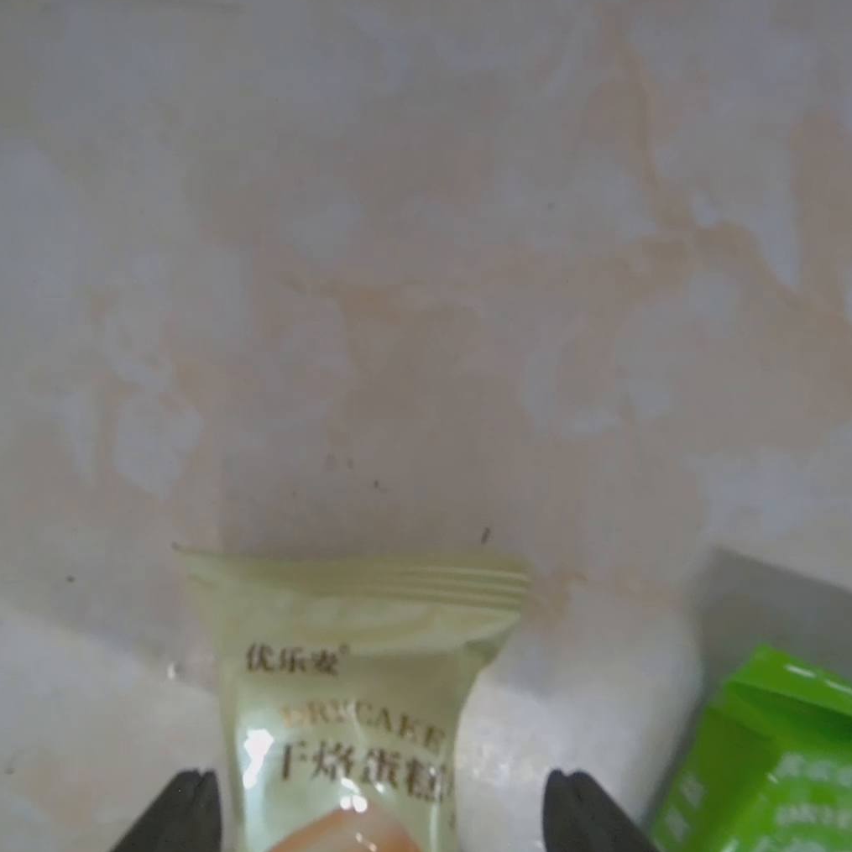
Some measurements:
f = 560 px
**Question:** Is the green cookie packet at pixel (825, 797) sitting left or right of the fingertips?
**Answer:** Hmm, right.

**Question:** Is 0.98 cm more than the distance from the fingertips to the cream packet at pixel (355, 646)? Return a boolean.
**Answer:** false

